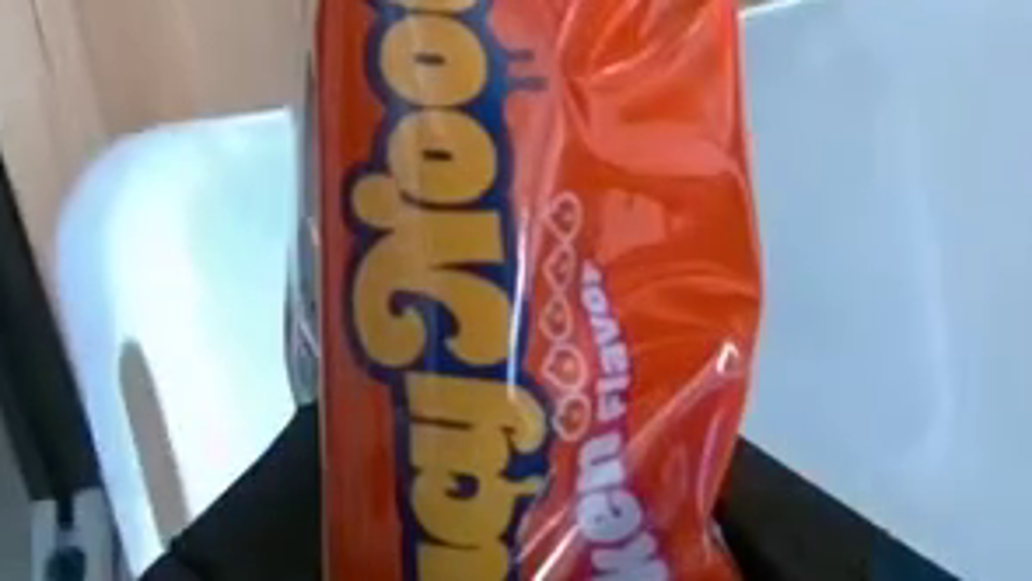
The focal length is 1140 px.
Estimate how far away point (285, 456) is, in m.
0.09
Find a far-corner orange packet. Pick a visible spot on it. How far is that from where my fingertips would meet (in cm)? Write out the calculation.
Where the fingertips would meet: pixel (499, 458), depth ≈ 10.9 cm
Far-corner orange packet: pixel (543, 295), depth ≈ 7.2 cm
Ahead = object depth − fingertip depth = 7.2 − 10.9 = -3.7 cm
Right of the fingertips ≈ -0.1 cm
Down from the fingertips ≈ -1.7 cm
Distance = √(ahead² + right² + down²) = √((-3.7)² + (-0.1)² + (-1.7)²) = 4.1 cm
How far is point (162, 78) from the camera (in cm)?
28.0
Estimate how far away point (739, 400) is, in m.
0.08
